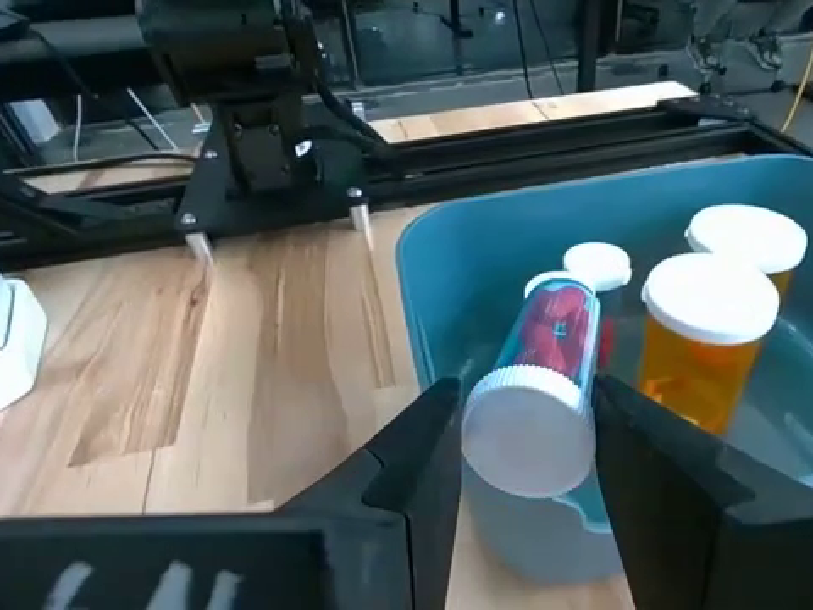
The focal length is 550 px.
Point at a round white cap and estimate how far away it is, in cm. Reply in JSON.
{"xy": [710, 297], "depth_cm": 19.5}
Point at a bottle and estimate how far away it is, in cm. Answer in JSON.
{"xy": [529, 429], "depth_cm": 10.1}
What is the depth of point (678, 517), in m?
0.068
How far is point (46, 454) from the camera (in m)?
0.240
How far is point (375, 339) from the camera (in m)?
0.290
